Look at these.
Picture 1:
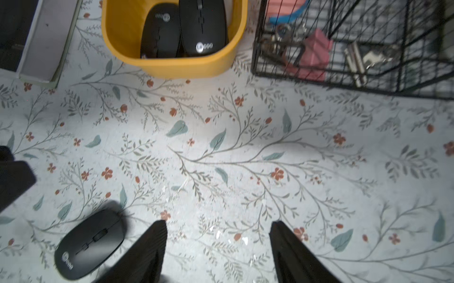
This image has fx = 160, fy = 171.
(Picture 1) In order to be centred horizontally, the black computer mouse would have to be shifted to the right.
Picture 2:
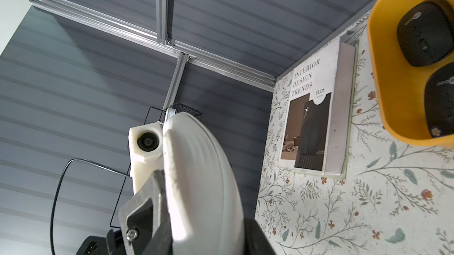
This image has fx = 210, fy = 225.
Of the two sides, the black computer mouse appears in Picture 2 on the right.
